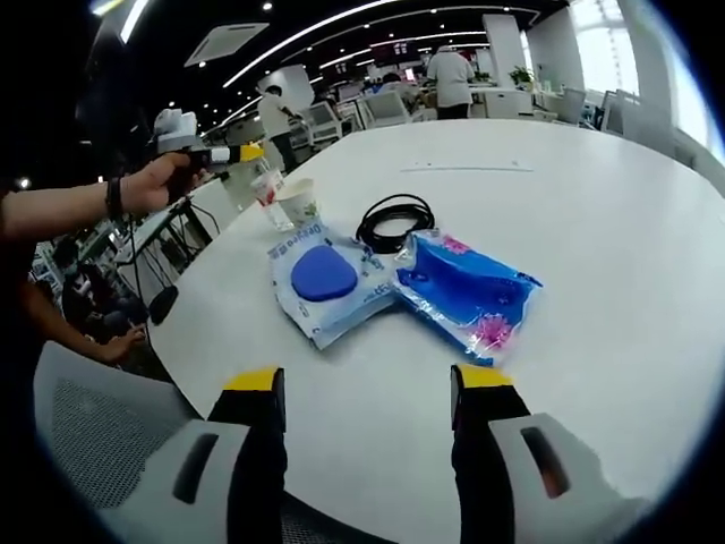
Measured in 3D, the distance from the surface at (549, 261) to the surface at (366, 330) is 21.9cm.
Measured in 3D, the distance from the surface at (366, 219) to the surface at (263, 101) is 361.6cm.
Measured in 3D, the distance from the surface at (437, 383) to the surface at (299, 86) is 645.5cm.
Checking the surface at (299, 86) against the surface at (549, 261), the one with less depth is the surface at (549, 261).
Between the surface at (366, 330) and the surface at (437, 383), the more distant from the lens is the surface at (366, 330).
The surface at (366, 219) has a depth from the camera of 35.7cm.
